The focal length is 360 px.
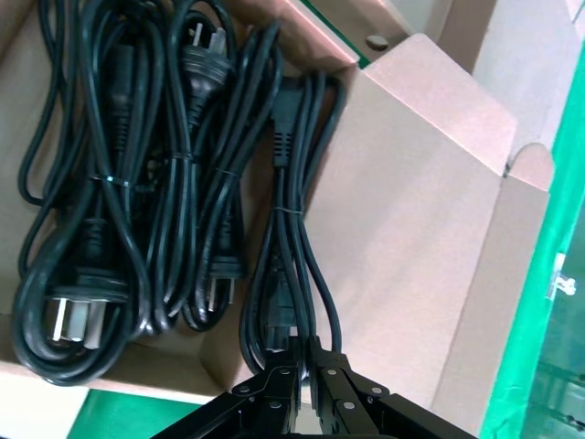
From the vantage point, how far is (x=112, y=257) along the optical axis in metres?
0.17

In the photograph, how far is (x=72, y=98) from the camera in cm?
17.9

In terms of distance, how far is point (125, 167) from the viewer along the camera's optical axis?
18.0 cm

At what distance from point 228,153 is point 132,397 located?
171mm

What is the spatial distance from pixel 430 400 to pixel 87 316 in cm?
25.9

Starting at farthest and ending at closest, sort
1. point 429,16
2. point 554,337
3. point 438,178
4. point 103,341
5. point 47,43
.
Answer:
point 554,337
point 429,16
point 438,178
point 47,43
point 103,341

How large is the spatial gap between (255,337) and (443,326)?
17.4 centimetres

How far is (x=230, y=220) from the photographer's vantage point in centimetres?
22.5

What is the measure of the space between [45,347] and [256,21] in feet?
0.74

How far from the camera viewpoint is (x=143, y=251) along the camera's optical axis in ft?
0.61

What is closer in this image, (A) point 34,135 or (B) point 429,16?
(A) point 34,135

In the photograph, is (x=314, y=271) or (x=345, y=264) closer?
(x=314, y=271)

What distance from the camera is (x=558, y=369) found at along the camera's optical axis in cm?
205.1

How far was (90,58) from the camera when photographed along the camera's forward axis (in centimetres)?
16.8

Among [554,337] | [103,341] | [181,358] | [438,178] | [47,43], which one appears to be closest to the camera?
[103,341]

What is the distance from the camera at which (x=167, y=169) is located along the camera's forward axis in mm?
197

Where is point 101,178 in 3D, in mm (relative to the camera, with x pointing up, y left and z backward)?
(21, 94, -174)

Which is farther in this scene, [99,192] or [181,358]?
[181,358]

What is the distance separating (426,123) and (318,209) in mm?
117

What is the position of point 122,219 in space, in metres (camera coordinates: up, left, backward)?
(0.001, 0.085, -0.176)

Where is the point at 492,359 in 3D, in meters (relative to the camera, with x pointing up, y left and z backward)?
(-0.118, -0.168, -0.301)

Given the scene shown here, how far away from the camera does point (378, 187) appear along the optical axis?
258mm

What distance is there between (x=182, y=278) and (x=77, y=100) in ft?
0.35
